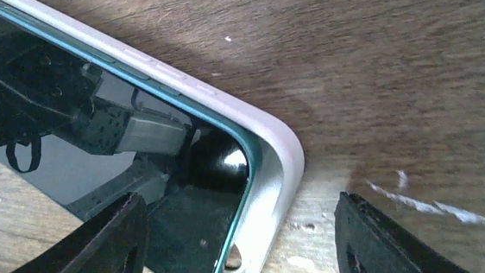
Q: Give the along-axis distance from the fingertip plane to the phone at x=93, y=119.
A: 2.6cm along the approach axis.
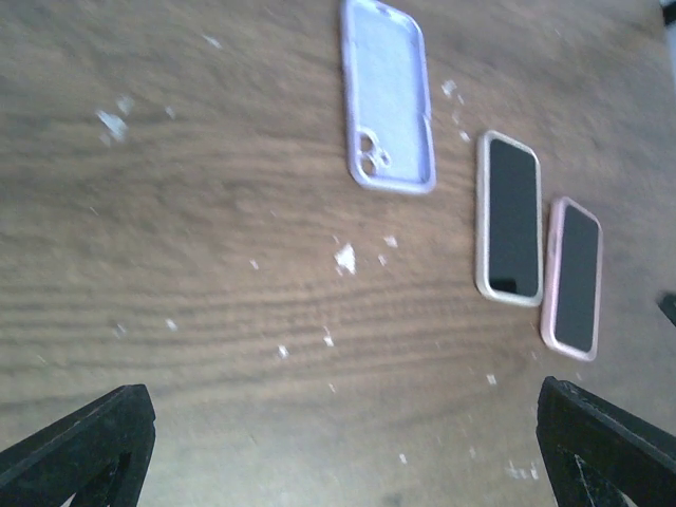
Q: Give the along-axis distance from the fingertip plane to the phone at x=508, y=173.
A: 30.5cm along the approach axis.
